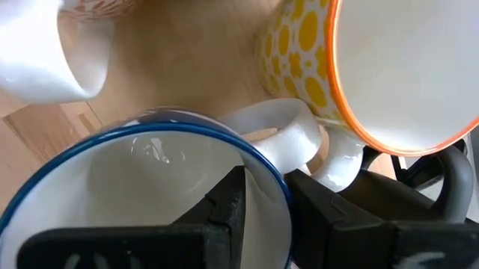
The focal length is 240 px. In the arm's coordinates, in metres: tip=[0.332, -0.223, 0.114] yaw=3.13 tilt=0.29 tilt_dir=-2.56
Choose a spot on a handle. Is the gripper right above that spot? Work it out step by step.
Handle: at (288, 138)
Going straight down, the gripper lands at: (267, 177)
Offset right in the image ≈ 0.004 m
Offset up in the image ≈ 0.020 m
Image right, in the arm's axes = (cos(yaw), sin(yaw)) = (cos(3.13), sin(3.13)) = (-1.000, 0.012)
Image up, in the arm's axes = (-sin(yaw), cos(yaw)) = (-0.012, -1.000)
Move = offset right * image right + offset up * image up = 0.004 * (-1.000, 0.012) + 0.020 * (-0.012, -1.000) = (-0.004, -0.020) m
Goal = tip + move = (0.332, -0.223) + (-0.004, -0.020) = (0.328, -0.243) m
Distance to move = sqrt((-0.004)^2 + (-0.020)^2) = 0.02040 m
Lined up (within 0.02 m)? 0.02040 >= 0.02, so no
